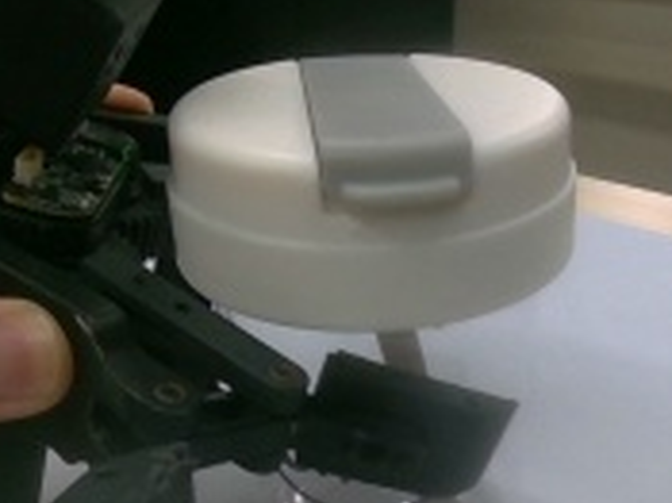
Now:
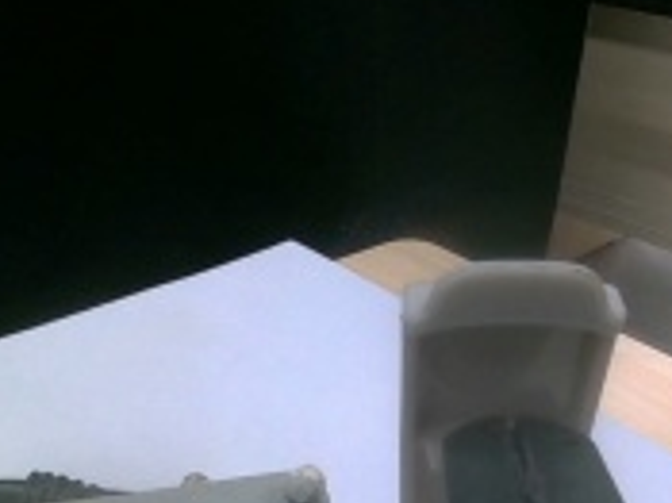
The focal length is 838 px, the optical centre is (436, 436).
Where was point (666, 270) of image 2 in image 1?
hidden
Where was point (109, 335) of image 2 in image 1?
hidden
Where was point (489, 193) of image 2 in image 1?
hidden
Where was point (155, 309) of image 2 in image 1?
hidden
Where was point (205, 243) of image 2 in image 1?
hidden
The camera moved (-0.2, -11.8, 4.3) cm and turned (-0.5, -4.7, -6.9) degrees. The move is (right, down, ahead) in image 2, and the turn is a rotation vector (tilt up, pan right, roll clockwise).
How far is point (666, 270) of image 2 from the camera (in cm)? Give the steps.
Match in image 1: hidden, so can't triangulate
Estimated depth ≈ 206.0 cm
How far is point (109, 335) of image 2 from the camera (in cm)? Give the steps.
Match in image 1: hidden, so can't triangulate
Estimated depth ≈ 44.2 cm
